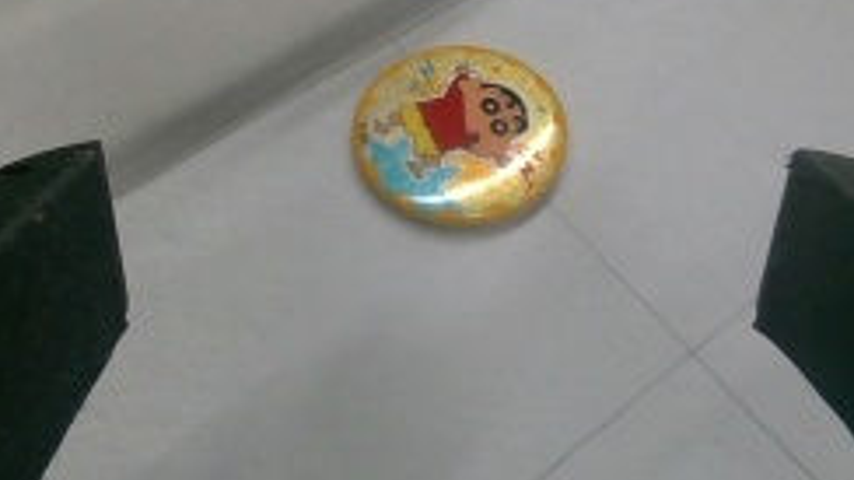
Do you know how wide the round badge is? Give it in m. Number only. -> 0.04
